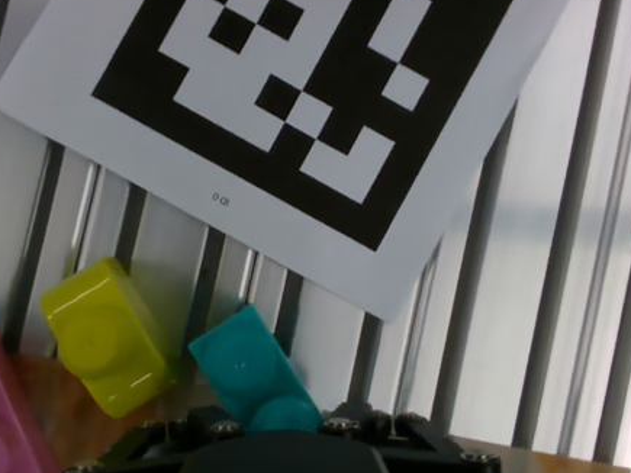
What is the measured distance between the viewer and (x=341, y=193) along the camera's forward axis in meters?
0.31

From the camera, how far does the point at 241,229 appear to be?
0.989ft

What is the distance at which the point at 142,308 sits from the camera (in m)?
0.28

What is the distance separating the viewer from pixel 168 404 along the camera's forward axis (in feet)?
0.97

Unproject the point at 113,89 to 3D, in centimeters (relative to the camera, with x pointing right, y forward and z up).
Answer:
(-9.2, 29.8, 6.7)

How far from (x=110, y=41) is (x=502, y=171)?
193 millimetres

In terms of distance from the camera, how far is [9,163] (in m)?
0.29

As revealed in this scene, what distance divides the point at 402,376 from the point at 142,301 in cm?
12.5

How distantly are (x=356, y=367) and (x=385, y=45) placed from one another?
0.15 meters

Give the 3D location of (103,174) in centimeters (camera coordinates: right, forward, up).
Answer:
(-9.8, 29.9, 2.8)

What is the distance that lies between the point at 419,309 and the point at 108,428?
15.4 cm

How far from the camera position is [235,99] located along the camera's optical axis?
0.996ft

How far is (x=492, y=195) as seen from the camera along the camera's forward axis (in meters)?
0.32

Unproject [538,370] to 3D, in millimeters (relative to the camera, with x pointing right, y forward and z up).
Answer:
(105, 315, -64)

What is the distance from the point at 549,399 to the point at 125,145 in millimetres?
231

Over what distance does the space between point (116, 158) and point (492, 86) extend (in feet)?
0.59

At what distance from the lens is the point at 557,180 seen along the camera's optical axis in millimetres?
318

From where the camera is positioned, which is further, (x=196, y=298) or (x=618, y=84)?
(x=618, y=84)

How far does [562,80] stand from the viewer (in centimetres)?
32.0

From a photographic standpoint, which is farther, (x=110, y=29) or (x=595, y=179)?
(x=595, y=179)
